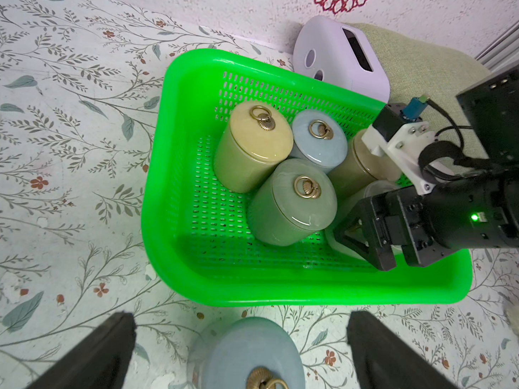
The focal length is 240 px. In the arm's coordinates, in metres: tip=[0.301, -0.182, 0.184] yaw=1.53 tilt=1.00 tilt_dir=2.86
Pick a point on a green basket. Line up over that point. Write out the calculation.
Green basket: pixel (208, 258)
Going straight down, the gripper lands at: (187, 324)
Gap right in the picture ≈ 0.015 m
Gap up in the picture ≈ 0.062 m
Picture right, in the arm's axes = (cos(yaw), sin(yaw)) = (cos(1.53), sin(1.53)) = (0.041, 0.999)
Picture up, in the arm's axes = (-sin(yaw), cos(yaw)) = (-0.999, 0.041)
Move = gap right * picture right + gap up * picture up = 0.015 * (0.041, 0.999) + 0.062 * (-0.999, 0.041) = (-0.061, 0.018) m
Goal = tip + move = (0.301, -0.182) + (-0.061, 0.018) = (0.240, -0.164) m
Length of the move = sqrt((-0.061)^2 + 0.018^2) = 0.064 m
Lined up before moving (within 0.02 m)? 0.064 >= 0.02, so no
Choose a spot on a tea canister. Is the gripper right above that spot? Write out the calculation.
Tea canister: pixel (255, 143)
Going straight down, the gripper lands at: (187, 324)
Gap right in the picture ≈ 0.042 m
Gap up in the picture ≈ 0.158 m
Picture right, in the arm's axes = (cos(yaw), sin(yaw)) = (cos(1.53), sin(1.53)) = (0.041, 0.999)
Picture up, in the arm's axes = (-sin(yaw), cos(yaw)) = (-0.999, 0.041)
Move = gap right * picture right + gap up * picture up = 0.042 * (0.041, 0.999) + 0.158 * (-0.999, 0.041) = (-0.156, 0.048) m
Goal = tip + move = (0.301, -0.182) + (-0.156, 0.048) = (0.145, -0.134) m
Length of the move = sqrt((-0.156)^2 + 0.048^2) = 0.163 m
Lined up (within 0.02 m)? 0.163 >= 0.02, so no
